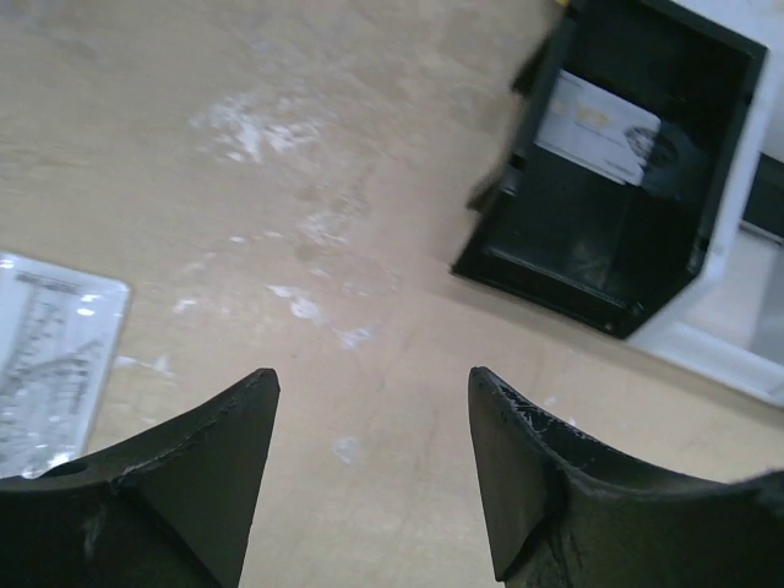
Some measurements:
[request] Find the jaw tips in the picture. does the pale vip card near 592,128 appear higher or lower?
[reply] higher
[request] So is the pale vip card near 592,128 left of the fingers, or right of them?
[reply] right
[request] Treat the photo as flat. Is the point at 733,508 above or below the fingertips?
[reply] below
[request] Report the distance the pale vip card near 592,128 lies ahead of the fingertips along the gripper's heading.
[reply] 225 mm
